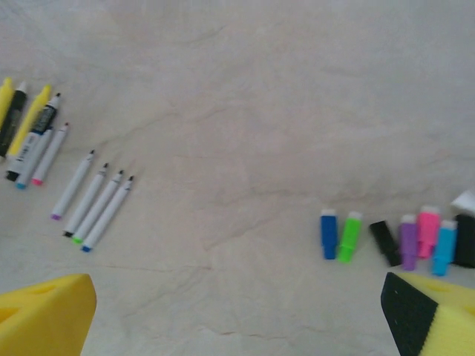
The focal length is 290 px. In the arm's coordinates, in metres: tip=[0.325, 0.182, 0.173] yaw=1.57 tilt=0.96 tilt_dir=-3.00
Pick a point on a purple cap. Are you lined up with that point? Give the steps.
Purple cap: pixel (408, 229)
Where the gripper would land if it went straight down: (278, 314)
Gap right in the image ≈ 0.106 m
Gap up in the image ≈ 0.057 m
Image right, in the arm's axes = (cos(yaw), sin(yaw)) = (cos(1.57), sin(1.57)) = (0.001, 1.000)
Image up, in the arm's axes = (-sin(yaw), cos(yaw)) = (-1.000, 0.001)
Move = gap right · image right + gap up · image up = 0.106 · (0.001, 1.000) + 0.057 · (-1.000, 0.001) = (-0.057, 0.106) m
New position = tip + move = (0.325, 0.182) + (-0.057, 0.106) = (0.268, 0.288) m
Distance to move = √((-0.057)² + 0.106²) = 0.120 m
Lined up (within 0.02 m)? 0.120 ≥ 0.02, so no
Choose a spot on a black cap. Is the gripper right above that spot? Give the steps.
Black cap: pixel (388, 248)
Where the gripper would land if it went straight down: (278, 314)
Gap right in the image ≈ 0.089 m
Gap up in the image ≈ 0.044 m
Image right, in the arm's axes = (cos(yaw), sin(yaw)) = (cos(1.57), sin(1.57)) = (0.001, 1.000)
Image up, in the arm's axes = (-sin(yaw), cos(yaw)) = (-1.000, 0.001)
Move = gap right · image right + gap up · image up = 0.089 · (0.001, 1.000) + 0.044 · (-1.000, 0.001) = (-0.044, 0.089) m
New position = tip + move = (0.325, 0.182) + (-0.044, 0.089) = (0.281, 0.271) m
Distance to move = √((-0.044)² + 0.089²) = 0.099 m
Lined up (within 0.02 m)? 0.099 ≥ 0.02, so no
